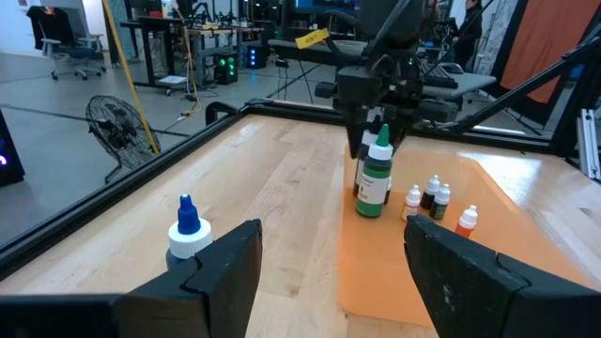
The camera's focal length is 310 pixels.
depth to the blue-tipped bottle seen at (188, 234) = 19.4cm.
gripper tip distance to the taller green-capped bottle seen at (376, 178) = 27.2cm.
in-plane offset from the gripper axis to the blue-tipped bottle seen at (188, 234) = 8.4cm to the left and 4.8cm down.
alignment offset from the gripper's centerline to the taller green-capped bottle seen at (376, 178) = 7.8cm to the right and 7.8cm down.
